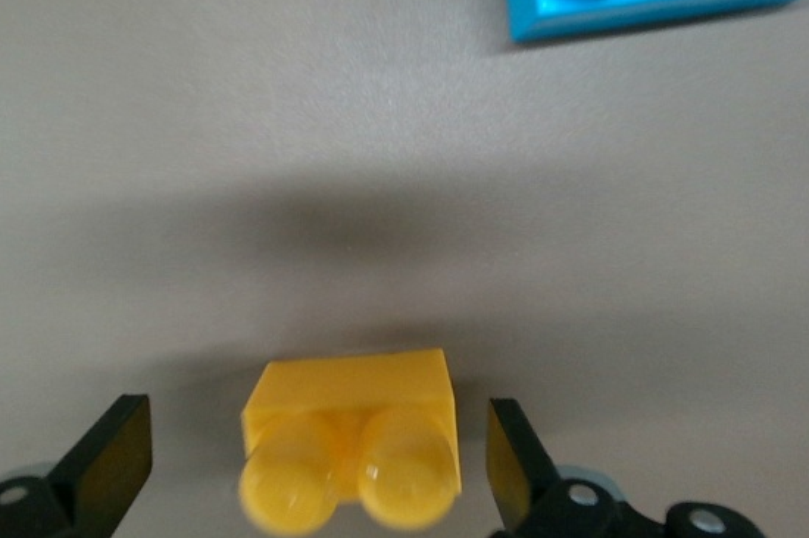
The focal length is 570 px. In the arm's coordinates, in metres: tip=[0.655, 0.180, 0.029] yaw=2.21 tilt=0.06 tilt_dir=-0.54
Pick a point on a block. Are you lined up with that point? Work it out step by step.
Block: pixel (355, 438)
Going straight down, the gripper lands at: (321, 409)
Error right in the image ~ 0.010 m
Error up in the image ~ -0.007 m
Image right, in the arm's axes = (cos(yaw), sin(yaw)) = (cos(2.21), sin(2.21)) = (-0.597, 0.803)
Image up, in the arm's axes = (-sin(yaw), cos(yaw)) = (-0.803, -0.597)
Move = error right * image right + error up * image up = 0.010 * (-0.597, 0.803) + (-0.007) * (-0.803, -0.597) = (0.000, 0.012) m
Goal = tip + move = (0.655, 0.180) + (0.000, 0.012) = (0.655, 0.192) m
Length of the move = sqrt(0.000**2 + 0.012**2) = 0.012 m
Lined up (within 0.02 m)? 0.012 < 0.02, so yes
